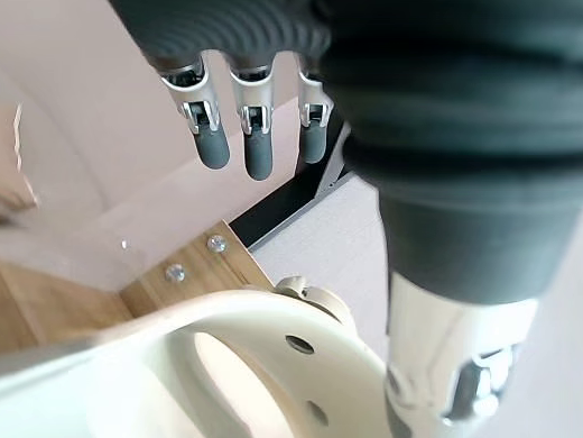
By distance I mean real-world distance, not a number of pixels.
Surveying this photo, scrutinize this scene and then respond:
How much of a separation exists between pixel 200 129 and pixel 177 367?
96 millimetres

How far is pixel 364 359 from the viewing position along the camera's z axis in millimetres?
104

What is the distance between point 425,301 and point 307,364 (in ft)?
0.228

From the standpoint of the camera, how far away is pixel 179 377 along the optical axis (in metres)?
0.130

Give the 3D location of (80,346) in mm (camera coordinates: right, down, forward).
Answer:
(-67, 40, 104)

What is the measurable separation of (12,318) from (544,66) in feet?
0.620

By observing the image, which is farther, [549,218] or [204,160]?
[204,160]

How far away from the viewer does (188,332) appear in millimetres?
134

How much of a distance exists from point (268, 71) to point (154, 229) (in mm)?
133

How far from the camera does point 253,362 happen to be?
14.1 centimetres

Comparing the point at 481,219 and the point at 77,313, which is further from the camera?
the point at 77,313

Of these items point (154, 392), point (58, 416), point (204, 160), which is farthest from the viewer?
point (204, 160)

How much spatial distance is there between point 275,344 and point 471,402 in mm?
62

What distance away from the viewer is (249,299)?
10.7 centimetres

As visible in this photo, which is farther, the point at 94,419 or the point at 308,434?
the point at 308,434

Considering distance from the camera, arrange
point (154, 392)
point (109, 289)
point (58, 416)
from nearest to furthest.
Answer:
point (58, 416)
point (154, 392)
point (109, 289)

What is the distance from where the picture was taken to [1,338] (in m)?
0.132

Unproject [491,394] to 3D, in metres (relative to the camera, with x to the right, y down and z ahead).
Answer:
(0.045, 0.040, 0.079)

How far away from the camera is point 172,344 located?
13.3 cm

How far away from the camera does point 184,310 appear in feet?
0.353

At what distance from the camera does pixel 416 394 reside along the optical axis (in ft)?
0.257

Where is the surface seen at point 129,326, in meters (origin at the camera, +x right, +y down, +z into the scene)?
(-0.054, 0.036, 0.111)

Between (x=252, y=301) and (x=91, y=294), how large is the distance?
0.112m
